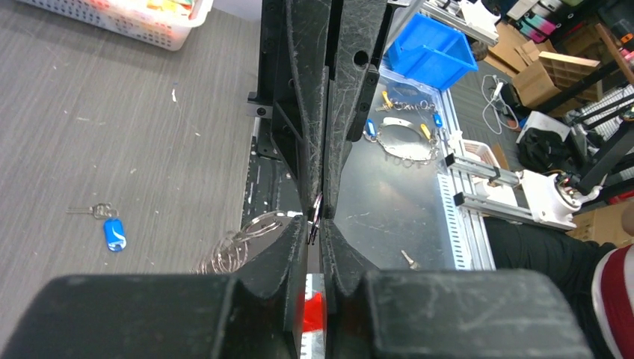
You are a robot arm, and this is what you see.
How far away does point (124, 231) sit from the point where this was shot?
Its depth is about 45.4 centimeters.
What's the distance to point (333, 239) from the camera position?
Its depth is about 10.9 centimeters.
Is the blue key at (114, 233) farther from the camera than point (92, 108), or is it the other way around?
That would be point (92, 108).
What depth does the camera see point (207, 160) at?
Looks like 55.8 centimeters.
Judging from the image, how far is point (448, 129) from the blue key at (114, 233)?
83.2 centimeters or so.
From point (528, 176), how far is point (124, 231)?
Close to 98.1 centimeters.
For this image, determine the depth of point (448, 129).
Approximately 91.0 centimeters.
